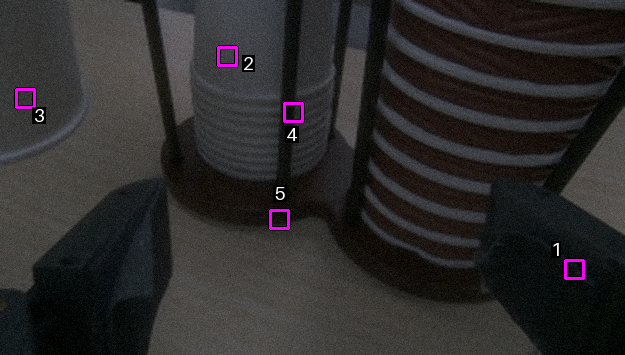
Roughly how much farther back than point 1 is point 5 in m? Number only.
0.150

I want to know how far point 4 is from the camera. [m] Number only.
0.195

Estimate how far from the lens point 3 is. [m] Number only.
0.123

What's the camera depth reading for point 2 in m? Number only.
0.197

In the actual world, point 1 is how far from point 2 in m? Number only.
0.162

